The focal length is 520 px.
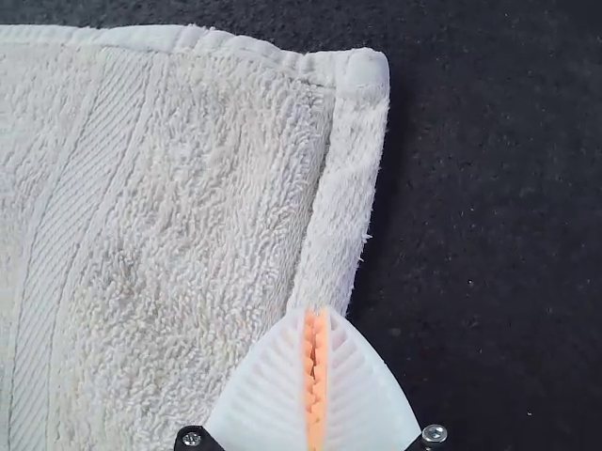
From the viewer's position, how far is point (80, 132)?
13.8cm

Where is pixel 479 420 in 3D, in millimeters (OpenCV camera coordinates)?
(39, 42, 106)

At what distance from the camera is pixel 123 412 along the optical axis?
11.7 centimetres

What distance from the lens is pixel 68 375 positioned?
0.12 metres

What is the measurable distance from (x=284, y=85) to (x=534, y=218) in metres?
0.07

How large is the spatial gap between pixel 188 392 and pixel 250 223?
4.4 cm

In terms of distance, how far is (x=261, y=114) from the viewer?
12.9 centimetres

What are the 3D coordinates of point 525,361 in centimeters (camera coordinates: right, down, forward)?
(5.0, 2.9, 10.7)

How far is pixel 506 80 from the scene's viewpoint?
0.404ft

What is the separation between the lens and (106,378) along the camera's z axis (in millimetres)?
120

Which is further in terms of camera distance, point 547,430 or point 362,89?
point 362,89

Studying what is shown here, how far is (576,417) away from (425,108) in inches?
3.43

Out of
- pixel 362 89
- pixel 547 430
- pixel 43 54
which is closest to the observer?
pixel 547 430

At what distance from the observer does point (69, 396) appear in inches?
4.71

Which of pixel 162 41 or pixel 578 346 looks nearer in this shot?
pixel 578 346

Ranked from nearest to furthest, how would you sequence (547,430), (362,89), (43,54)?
(547,430)
(362,89)
(43,54)

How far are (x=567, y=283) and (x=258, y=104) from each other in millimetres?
90

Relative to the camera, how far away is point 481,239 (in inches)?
4.55

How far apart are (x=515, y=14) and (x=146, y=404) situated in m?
0.15

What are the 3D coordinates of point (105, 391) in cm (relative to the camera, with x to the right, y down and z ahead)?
(-5.2, 4.0, 11.9)

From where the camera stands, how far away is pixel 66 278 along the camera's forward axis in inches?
5.01

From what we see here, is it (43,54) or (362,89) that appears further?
(43,54)

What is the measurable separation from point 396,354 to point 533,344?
0.03 meters
